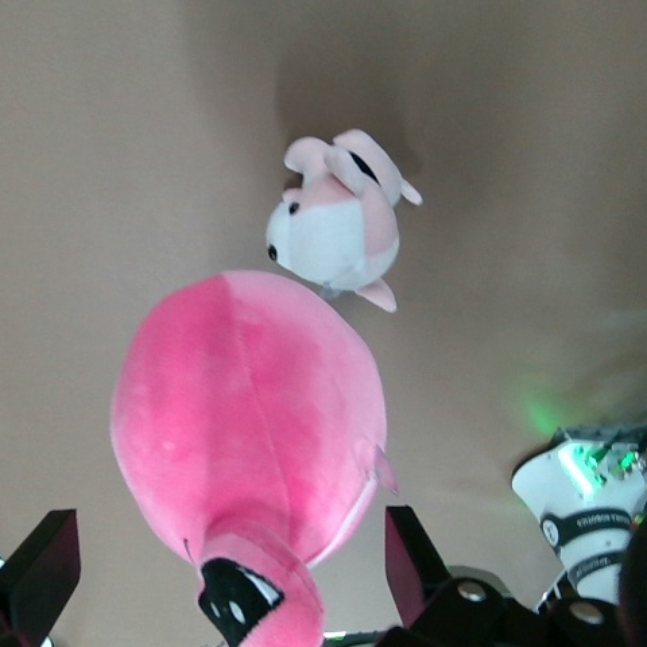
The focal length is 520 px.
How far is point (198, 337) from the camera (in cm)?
24.4
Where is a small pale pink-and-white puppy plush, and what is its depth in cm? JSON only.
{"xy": [337, 229], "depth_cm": 43.6}
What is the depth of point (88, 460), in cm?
79.4
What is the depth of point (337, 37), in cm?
47.2
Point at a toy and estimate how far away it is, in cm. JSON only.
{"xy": [251, 419], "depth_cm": 21.9}
